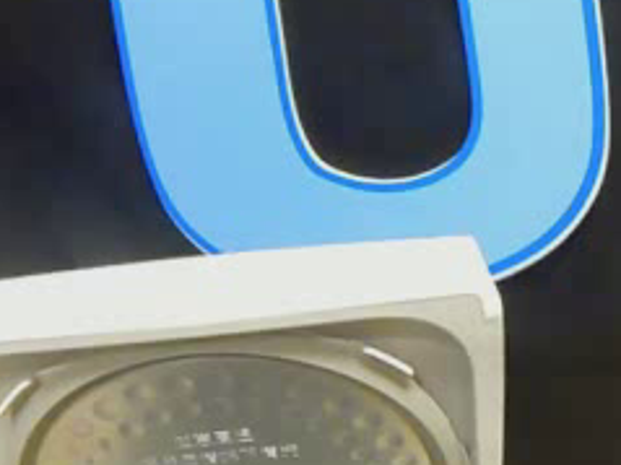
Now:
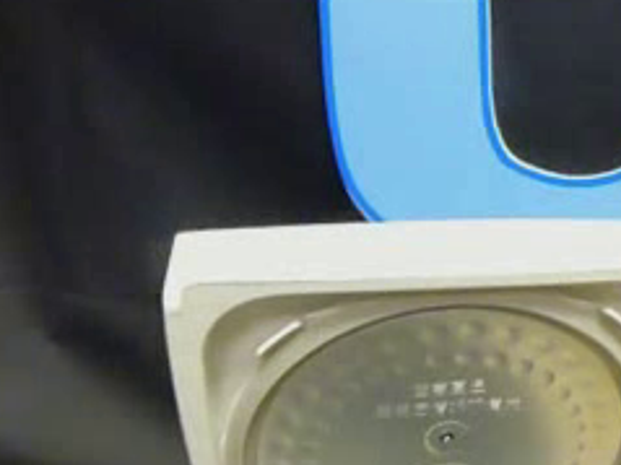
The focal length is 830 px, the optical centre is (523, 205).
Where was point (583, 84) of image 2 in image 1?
[389, 78]
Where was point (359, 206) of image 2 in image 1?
[177, 231]
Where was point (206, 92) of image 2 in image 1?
[30, 121]
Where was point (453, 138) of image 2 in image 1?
[262, 150]
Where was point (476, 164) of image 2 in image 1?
[289, 176]
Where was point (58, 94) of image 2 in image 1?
out of view
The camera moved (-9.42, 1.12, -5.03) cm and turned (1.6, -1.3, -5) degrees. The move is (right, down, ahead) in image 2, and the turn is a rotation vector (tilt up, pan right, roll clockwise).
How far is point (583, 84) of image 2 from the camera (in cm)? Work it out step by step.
In image 1: (389, 78)
Lens distortion: too large to triangulate
Depth ≈ 49.7 cm
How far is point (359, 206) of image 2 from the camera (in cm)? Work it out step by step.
In image 1: (177, 231)
Lens distortion: too large to triangulate
Depth ≈ 54.5 cm
